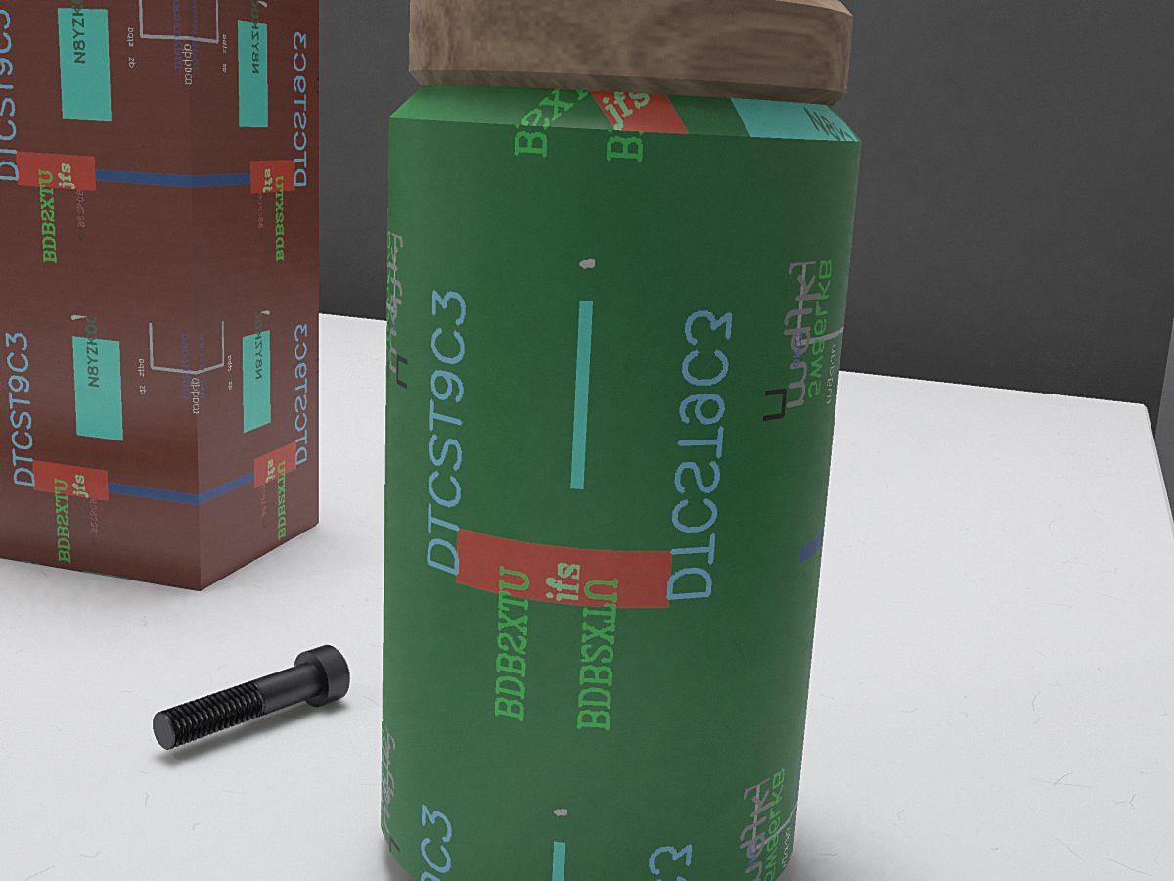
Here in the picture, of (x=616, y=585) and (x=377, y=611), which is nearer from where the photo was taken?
(x=616, y=585)

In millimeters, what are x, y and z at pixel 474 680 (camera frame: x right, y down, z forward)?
(-17, 36, 196)

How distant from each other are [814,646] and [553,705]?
0.508ft

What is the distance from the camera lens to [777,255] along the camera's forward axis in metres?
0.183

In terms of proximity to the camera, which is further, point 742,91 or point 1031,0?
point 1031,0

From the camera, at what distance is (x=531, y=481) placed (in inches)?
7.30

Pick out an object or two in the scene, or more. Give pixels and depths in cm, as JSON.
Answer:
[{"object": "bolt", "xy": [256, 698], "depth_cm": 27.1}]

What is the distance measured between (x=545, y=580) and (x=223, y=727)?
4.34 inches

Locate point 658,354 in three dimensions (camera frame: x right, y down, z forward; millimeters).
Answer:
(10, -12, 180)

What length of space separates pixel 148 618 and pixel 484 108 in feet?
0.658

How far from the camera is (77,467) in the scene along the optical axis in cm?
35.1

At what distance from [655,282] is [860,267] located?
0.604 metres

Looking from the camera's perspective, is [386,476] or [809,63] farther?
[386,476]

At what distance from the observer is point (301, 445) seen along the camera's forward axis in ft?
1.289

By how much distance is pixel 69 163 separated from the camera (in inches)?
13.06

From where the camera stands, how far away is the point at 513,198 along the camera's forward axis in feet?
0.583

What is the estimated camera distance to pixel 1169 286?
2.304ft

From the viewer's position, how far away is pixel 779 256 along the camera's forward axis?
7.21 inches
